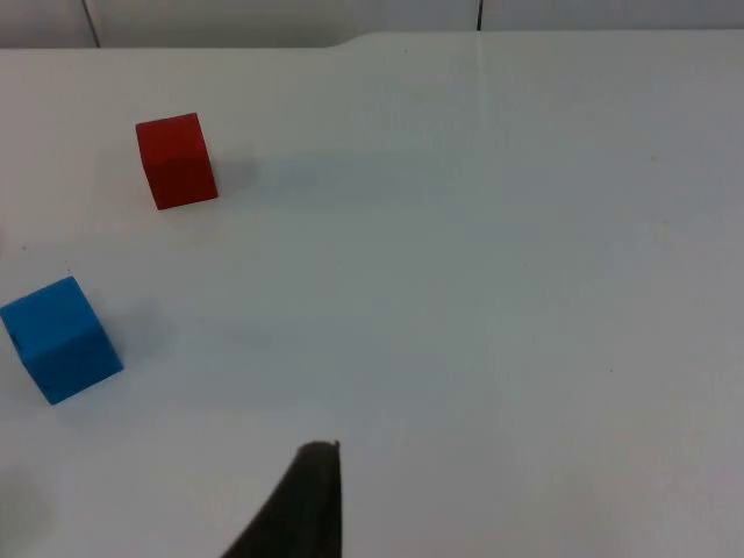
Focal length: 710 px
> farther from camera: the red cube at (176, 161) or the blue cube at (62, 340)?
The red cube
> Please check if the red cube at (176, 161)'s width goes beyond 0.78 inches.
Yes
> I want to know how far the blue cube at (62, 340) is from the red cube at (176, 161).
Approximately 6.8 inches
